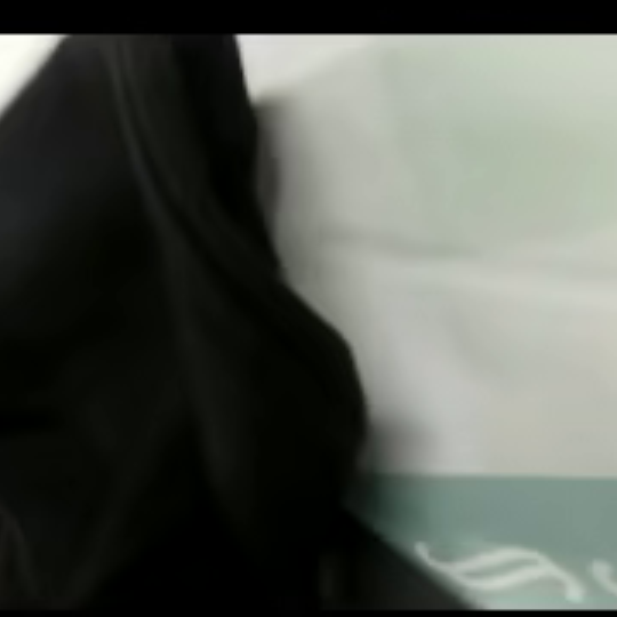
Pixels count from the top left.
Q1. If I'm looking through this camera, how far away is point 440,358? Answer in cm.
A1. Roughly 14.1 cm

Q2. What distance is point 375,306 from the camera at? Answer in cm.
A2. Roughly 14.5 cm

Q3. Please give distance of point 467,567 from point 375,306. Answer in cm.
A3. Roughly 5.1 cm

